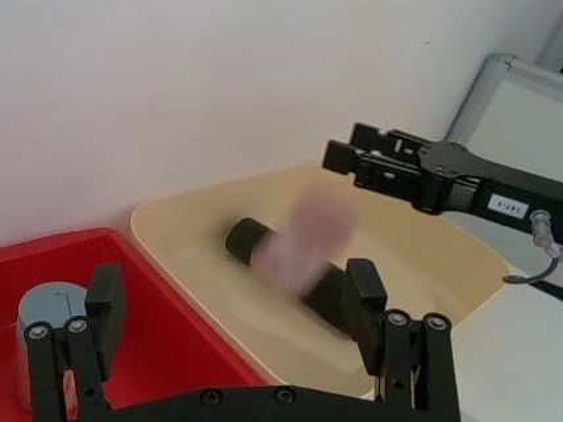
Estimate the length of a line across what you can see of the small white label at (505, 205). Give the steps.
Actual span ≈ 2.3 cm
Opposite edges: (490, 200), (526, 212)
Span in pixels = √((526 - 490)² + (212 - 200)²) = 38 px
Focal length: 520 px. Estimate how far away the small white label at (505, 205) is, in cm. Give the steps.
Depth = focal length · actual span / span in pixels = 520 · 2.3 / 38 = 31.5 cm
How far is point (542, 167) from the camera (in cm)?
78.6
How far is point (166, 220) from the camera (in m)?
0.494
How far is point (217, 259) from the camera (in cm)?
57.3
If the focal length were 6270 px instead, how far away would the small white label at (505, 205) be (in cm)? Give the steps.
Depth = focal length · actual span / span in pixels = 6270 · 2.3 / 38 = 379.5 cm
